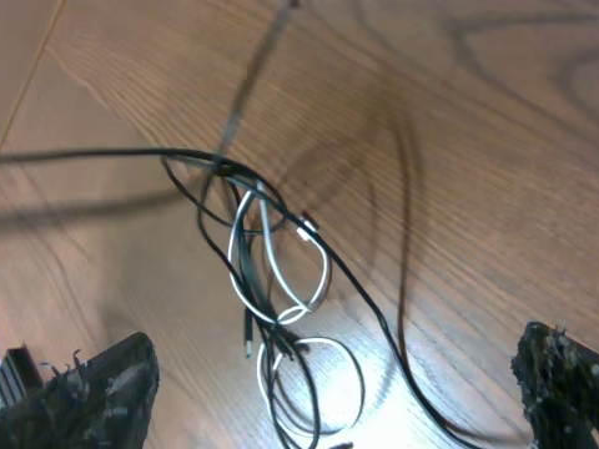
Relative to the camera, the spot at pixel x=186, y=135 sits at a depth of 499 mm.
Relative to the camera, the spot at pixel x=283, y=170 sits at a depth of 406 mm.
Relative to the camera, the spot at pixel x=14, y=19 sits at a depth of 719 mm.
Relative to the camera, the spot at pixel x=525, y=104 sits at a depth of 287 mm.
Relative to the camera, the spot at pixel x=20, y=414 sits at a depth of 63 mm.
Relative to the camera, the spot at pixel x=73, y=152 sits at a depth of 648 mm.
